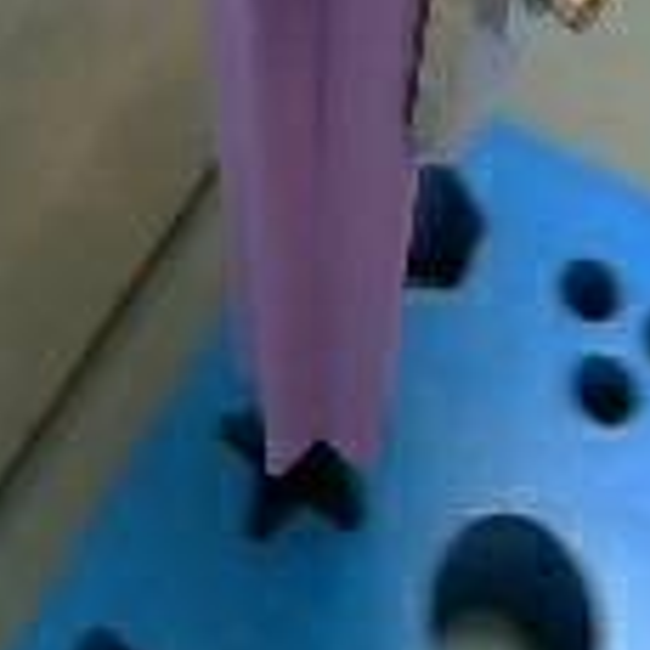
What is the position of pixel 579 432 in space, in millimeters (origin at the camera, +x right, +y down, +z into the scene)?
(69, 21, 249)

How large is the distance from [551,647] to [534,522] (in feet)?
0.12

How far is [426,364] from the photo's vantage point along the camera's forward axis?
260 millimetres

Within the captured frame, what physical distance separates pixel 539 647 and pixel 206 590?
97 millimetres

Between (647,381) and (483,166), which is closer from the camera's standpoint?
(647,381)

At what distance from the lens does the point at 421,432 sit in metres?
0.25

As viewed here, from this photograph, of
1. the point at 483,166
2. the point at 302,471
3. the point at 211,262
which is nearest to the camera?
the point at 302,471

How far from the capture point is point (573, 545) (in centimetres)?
23.6

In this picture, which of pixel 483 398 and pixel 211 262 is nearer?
pixel 483 398

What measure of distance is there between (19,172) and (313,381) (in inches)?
6.28

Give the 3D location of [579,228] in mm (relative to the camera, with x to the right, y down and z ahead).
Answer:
(79, -23, 277)

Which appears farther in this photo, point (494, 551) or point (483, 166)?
point (483, 166)

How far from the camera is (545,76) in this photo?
1.214ft

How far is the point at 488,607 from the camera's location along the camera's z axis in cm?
26.6

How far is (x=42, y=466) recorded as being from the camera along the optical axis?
306 mm

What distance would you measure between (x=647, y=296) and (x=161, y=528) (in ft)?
0.49

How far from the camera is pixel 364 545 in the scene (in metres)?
0.24

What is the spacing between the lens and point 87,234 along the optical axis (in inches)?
12.49

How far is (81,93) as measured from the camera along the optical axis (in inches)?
12.41

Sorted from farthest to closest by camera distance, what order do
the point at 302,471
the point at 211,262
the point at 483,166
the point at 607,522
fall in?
the point at 211,262 → the point at 483,166 → the point at 302,471 → the point at 607,522

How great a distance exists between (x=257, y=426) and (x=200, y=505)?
0.99 inches

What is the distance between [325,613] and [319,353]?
0.231 feet

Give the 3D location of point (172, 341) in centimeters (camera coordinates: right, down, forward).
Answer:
(-5.6, 0.4, 32.6)
